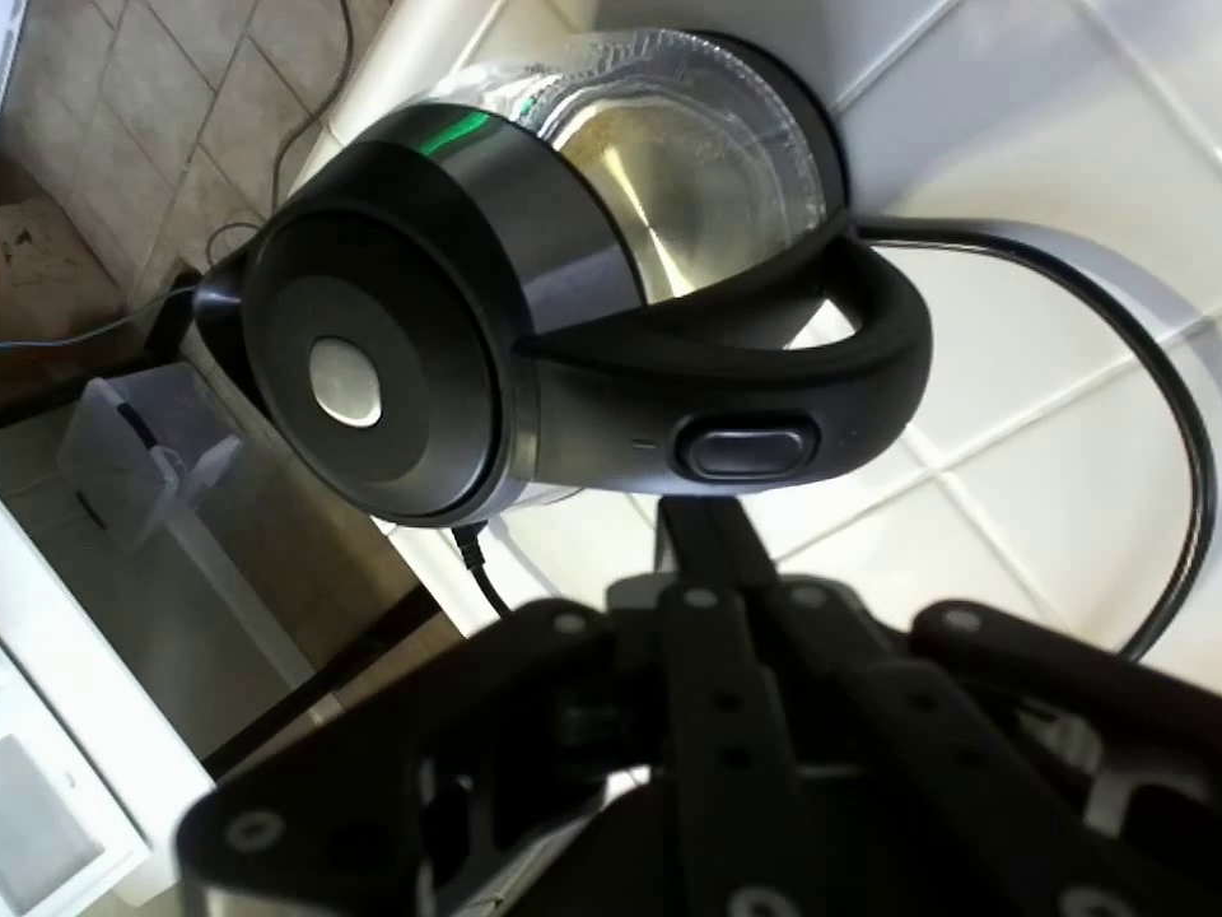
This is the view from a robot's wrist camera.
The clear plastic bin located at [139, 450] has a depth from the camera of two hundred twenty-three centimetres.
